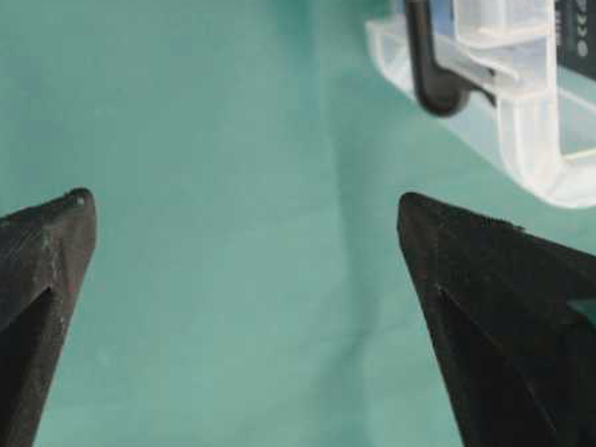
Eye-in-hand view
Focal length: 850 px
<question>Looking at this photo, what's the depth of the point at x=362, y=229?
[1] 0.249m
[2] 0.431m</question>
<answer>[2] 0.431m</answer>
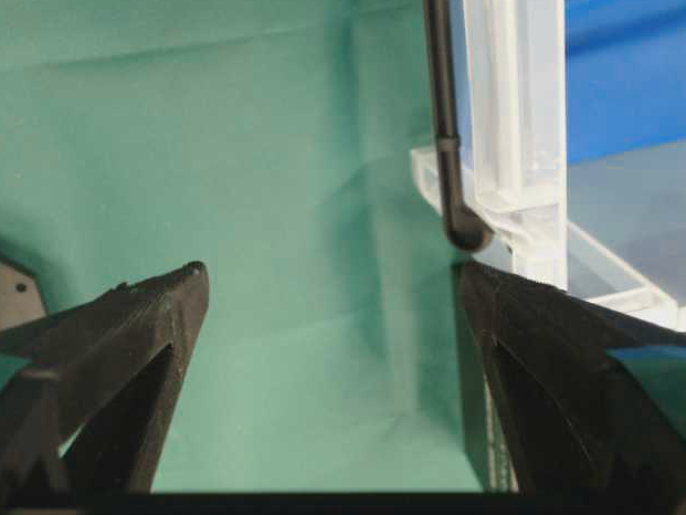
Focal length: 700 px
<question>Looking at this photo, what's the depth of the point at x=87, y=412?
[1] 0.103m
[2] 0.053m
[3] 0.027m</question>
<answer>[1] 0.103m</answer>
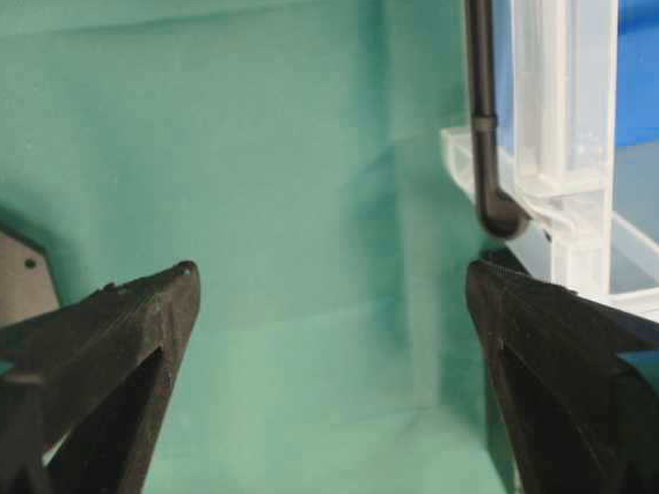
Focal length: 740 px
<question>Looking at this photo, what's the depth of the point at x=561, y=242?
[1] 0.232m
[2] 0.150m
[3] 0.358m</question>
<answer>[1] 0.232m</answer>
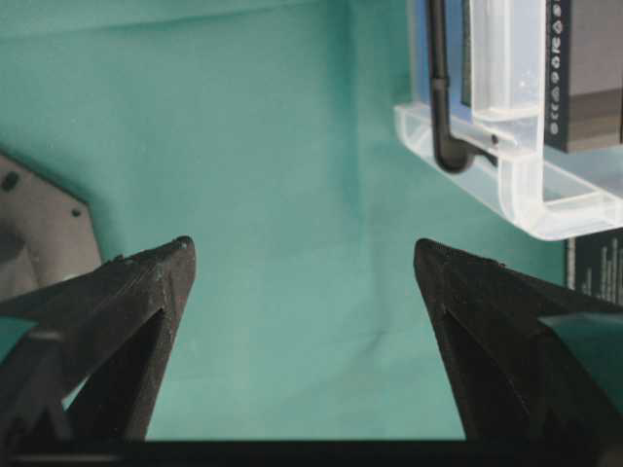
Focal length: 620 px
<question>Looking at this photo, what's the depth of the point at x=356, y=262?
[1] 0.188m
[2] 0.283m
[3] 0.125m
[4] 0.426m</question>
<answer>[4] 0.426m</answer>
